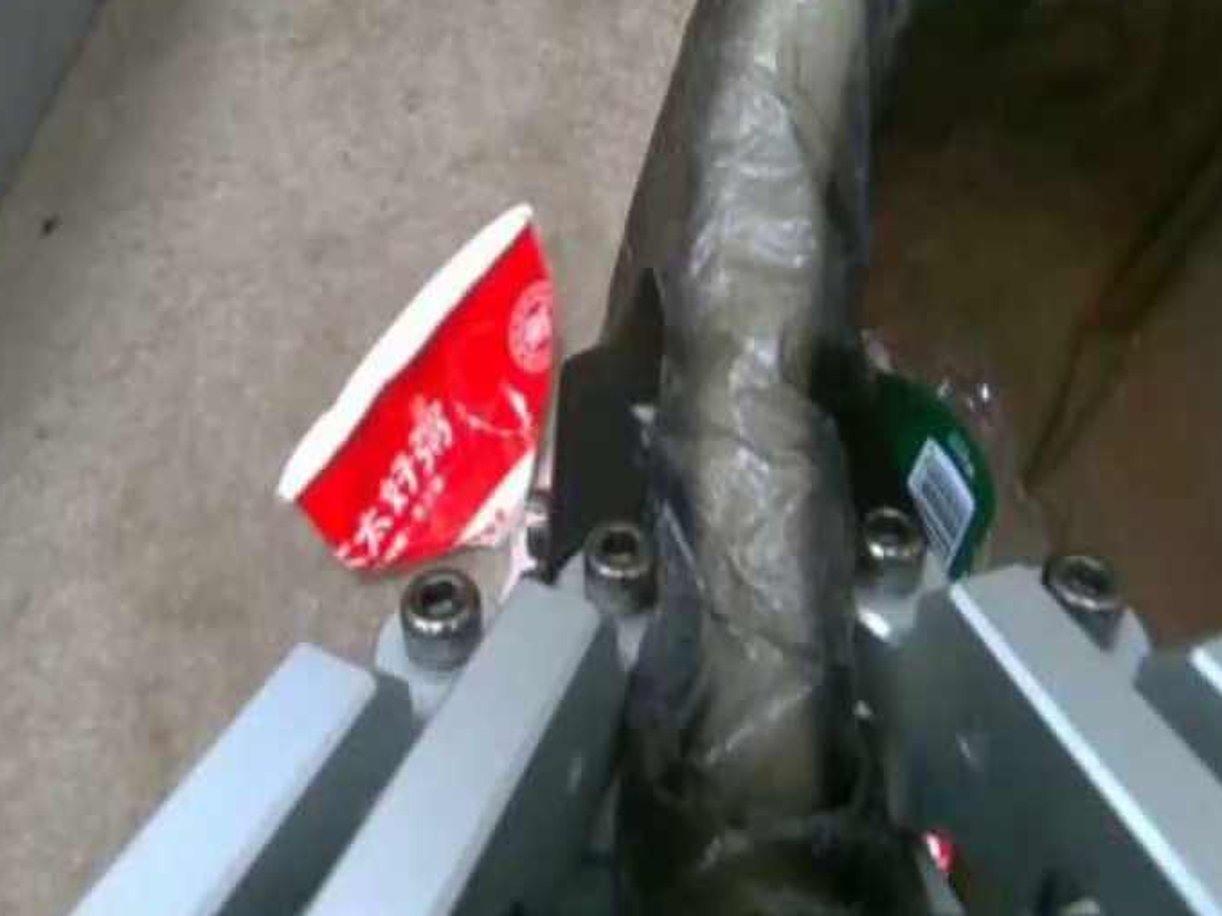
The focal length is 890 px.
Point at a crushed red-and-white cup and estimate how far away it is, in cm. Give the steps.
Pixel: (434, 422)
Endpoints: (378, 342), (534, 461)
Span in the image = sqrt((534 - 378)**2 + (461 - 342)**2) = 196 px
Actual span ~ 9.9 cm
Distance = focal length * actual span / span in the image = 890 * 9.9 / 196 = 45.0 cm
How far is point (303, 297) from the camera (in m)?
0.538
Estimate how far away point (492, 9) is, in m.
0.668
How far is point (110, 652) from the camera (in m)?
0.434
